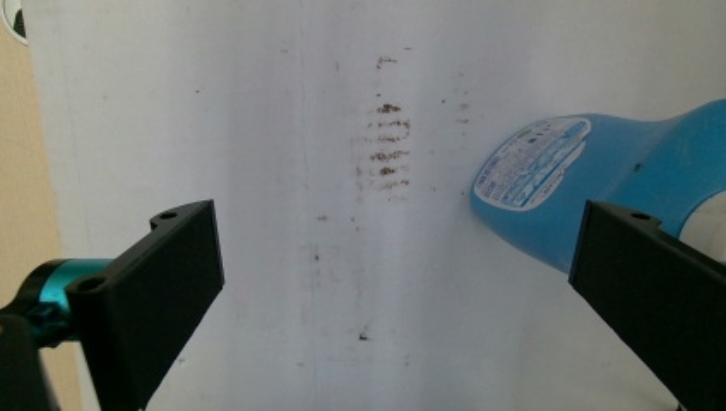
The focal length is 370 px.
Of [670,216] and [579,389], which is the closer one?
[670,216]

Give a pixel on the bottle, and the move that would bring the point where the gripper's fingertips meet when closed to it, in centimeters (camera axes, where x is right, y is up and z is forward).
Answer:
(583, 180), offset (8.2, 1.8, 4.0)

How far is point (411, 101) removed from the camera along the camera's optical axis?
27.0cm

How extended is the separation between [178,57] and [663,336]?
1.010 feet

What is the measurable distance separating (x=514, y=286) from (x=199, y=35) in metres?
0.30

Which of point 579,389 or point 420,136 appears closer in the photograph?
point 420,136

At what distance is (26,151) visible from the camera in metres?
0.29

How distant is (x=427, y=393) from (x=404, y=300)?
0.08 metres

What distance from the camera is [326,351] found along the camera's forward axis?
0.30 meters

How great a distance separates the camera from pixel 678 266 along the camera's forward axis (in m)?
0.06

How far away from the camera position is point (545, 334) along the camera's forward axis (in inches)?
11.65

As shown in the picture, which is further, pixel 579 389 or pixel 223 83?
pixel 579 389

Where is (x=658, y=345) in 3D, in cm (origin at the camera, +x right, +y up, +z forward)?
(5.5, -2.6, 6.8)

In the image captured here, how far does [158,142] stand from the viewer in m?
0.28

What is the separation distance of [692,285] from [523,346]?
0.27m

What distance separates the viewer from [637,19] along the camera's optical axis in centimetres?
25.6

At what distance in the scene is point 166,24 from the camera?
0.876 feet

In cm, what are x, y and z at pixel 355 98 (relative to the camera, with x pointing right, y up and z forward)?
(-0.6, 7.8, 27.1)
